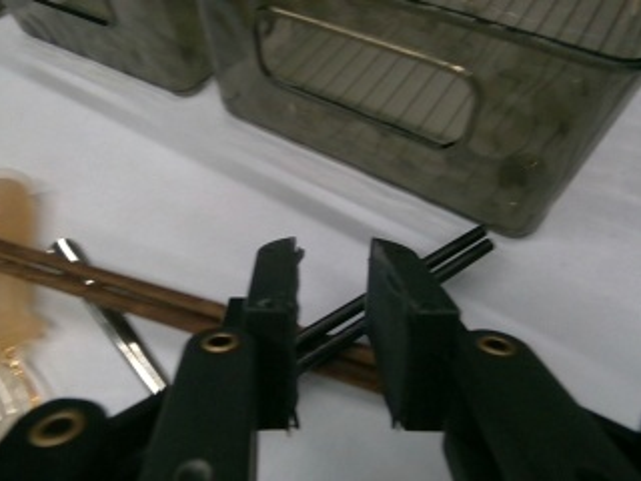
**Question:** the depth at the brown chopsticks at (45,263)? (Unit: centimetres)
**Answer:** 15.0

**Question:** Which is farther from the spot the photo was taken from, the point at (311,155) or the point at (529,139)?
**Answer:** point at (311,155)

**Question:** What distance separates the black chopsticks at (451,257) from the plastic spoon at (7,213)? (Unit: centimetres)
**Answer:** 17.6

